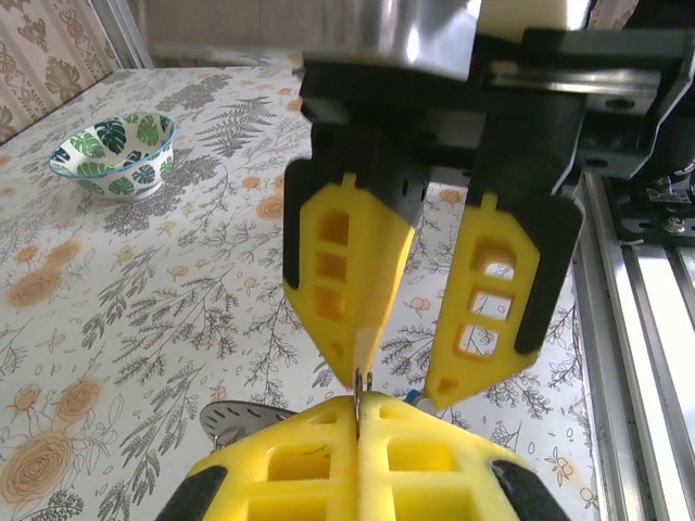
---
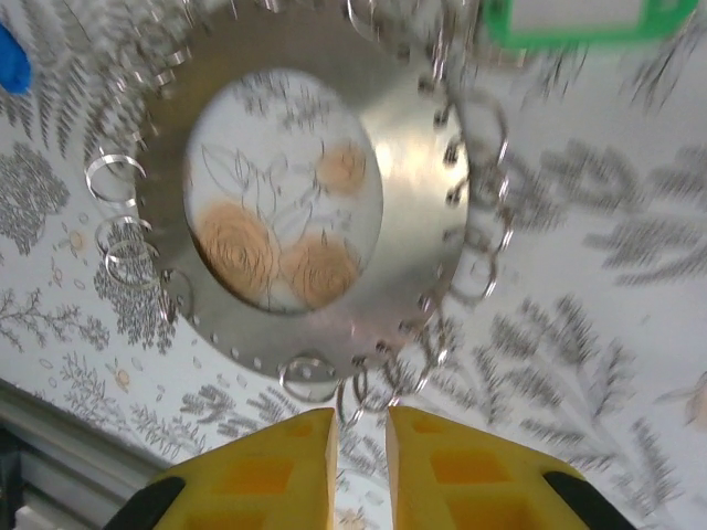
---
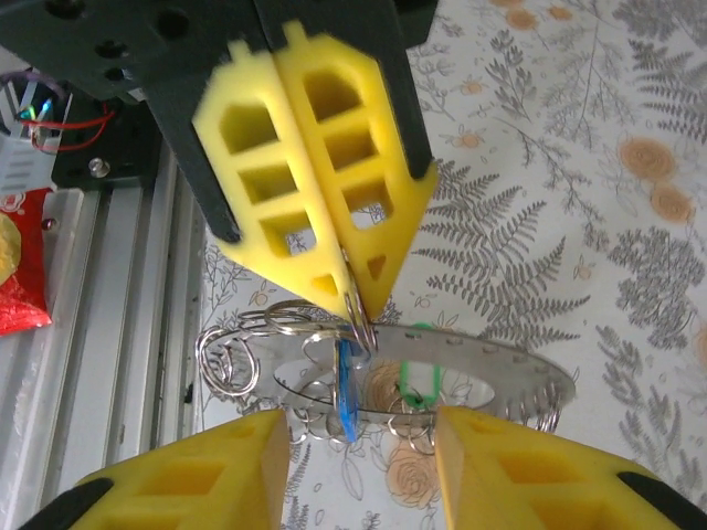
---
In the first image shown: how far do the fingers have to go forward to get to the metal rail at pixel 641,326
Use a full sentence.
Along the tool axis, the metal rail at pixel 641,326 sits beyond the tool tip by 0.157 meters.
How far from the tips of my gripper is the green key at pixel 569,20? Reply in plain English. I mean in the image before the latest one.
Distance from the fingertips to the green key at pixel 569,20: 0.115 meters.
